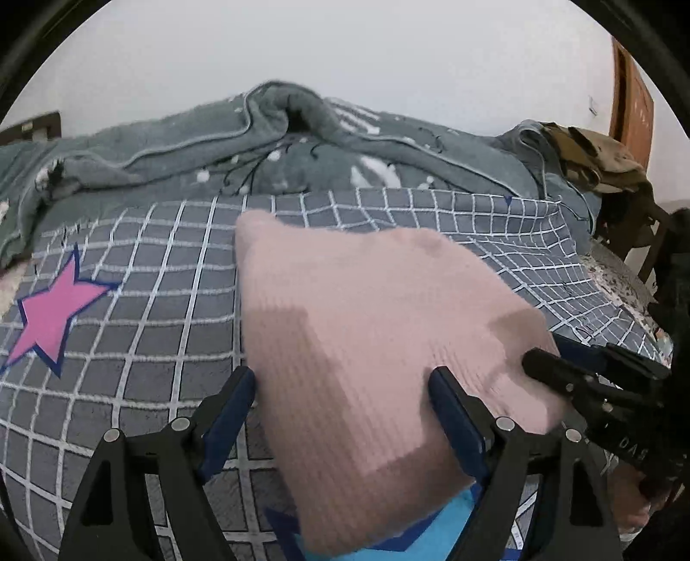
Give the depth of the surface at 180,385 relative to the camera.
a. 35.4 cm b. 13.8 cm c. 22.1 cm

b. 13.8 cm

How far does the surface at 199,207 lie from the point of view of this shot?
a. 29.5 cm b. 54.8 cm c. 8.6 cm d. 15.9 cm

a. 29.5 cm

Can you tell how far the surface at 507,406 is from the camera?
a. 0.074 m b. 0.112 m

b. 0.112 m

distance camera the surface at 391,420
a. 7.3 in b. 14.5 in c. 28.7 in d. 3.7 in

d. 3.7 in

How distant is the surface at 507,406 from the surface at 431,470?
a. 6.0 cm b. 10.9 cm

a. 6.0 cm

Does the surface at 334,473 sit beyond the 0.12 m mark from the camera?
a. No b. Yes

a. No

